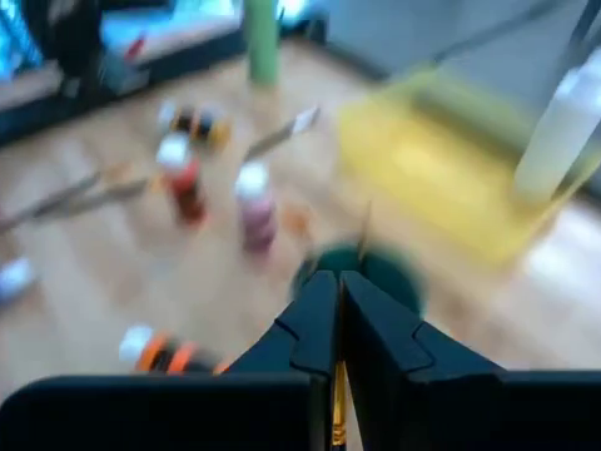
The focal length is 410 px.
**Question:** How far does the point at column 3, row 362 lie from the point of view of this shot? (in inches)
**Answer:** 14.2 in, roughly.

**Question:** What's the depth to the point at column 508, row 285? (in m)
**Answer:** 0.404 m, roughly.

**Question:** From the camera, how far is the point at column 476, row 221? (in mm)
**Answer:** That's 460 mm.

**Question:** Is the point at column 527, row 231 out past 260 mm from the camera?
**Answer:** Yes.

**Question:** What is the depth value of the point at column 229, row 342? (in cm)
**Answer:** Somewhere near 37.0 cm.

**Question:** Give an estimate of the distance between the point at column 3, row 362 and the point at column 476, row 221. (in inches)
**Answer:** Looks like 19.3 in.

